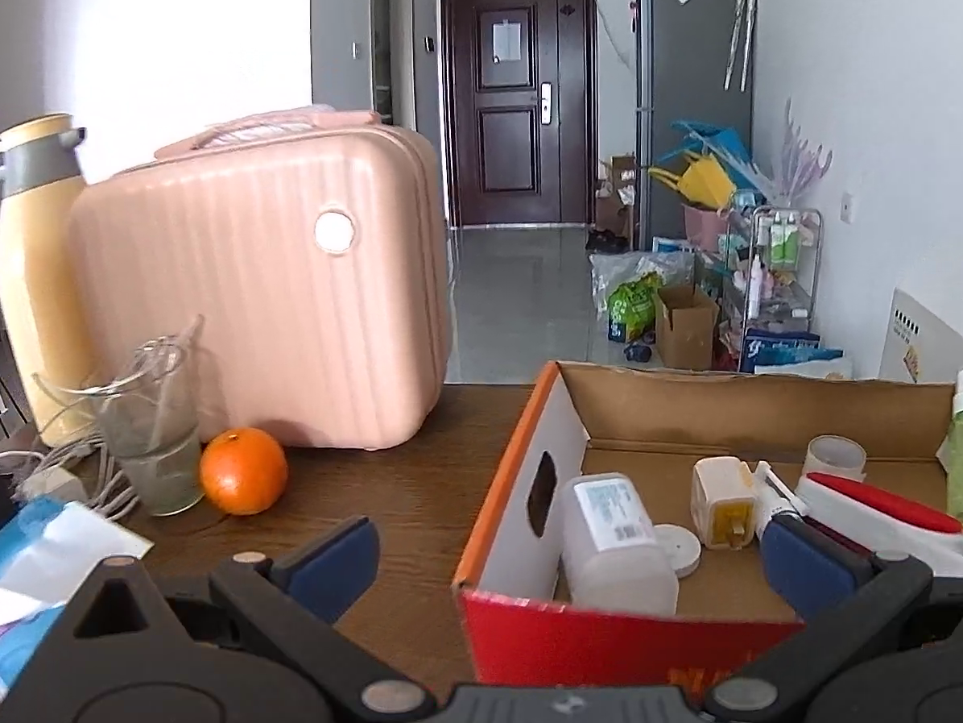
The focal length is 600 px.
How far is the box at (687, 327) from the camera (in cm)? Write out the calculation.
Physical size ≈ 23.0 cm
Endpoints: (655, 326), (715, 328)
Size in the image = √((715 - 655)² + (328 - 326)²) = 60 px
Distance = focal length · physical size / size in the image = 600 · 23.0 / 60 = 230.0 cm
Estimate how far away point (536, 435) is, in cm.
35.6
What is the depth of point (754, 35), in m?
2.462
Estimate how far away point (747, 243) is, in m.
1.974
